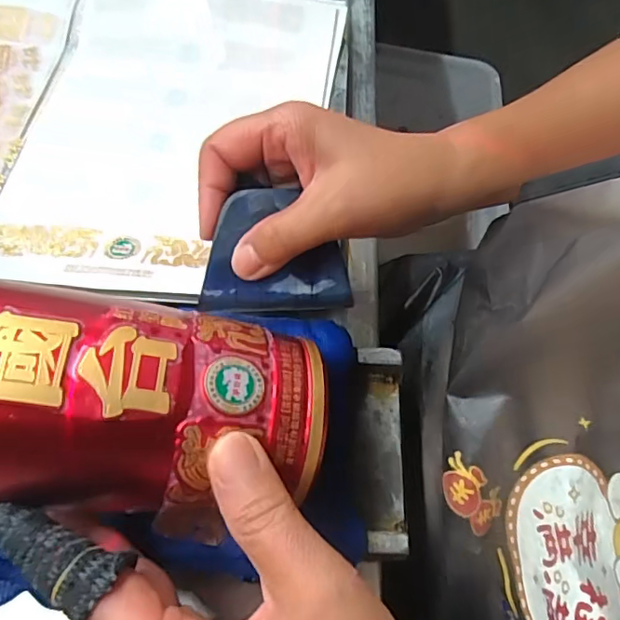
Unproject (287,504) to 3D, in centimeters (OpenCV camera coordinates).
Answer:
(-0.7, 6.3, 16.8)

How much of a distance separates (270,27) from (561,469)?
1.309ft

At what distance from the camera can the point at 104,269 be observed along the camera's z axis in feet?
1.035

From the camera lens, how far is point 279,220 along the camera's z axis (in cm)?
23.6

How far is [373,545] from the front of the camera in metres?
0.233

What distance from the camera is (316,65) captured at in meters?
0.423

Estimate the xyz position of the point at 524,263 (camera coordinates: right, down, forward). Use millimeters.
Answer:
(88, -19, 213)

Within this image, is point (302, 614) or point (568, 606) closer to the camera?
point (302, 614)

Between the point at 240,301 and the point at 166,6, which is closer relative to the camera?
the point at 240,301

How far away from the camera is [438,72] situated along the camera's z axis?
1.121 m

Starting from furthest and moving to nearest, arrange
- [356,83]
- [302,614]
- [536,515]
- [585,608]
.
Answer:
[356,83] > [536,515] > [585,608] > [302,614]

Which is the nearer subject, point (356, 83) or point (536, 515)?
point (536, 515)

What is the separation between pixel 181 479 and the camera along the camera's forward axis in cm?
18.3

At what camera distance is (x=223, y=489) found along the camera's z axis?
17.0 cm

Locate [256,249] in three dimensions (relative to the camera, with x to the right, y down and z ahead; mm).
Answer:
(-25, -28, 242)

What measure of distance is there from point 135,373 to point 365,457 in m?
0.144

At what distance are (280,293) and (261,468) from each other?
0.348 feet

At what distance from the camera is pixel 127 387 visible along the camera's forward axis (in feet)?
0.577

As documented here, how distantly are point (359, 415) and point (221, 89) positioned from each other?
293mm

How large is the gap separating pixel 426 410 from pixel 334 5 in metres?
0.350

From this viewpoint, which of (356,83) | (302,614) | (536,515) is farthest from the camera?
(356,83)

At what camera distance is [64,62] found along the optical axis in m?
0.424

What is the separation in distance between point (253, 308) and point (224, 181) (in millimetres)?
63
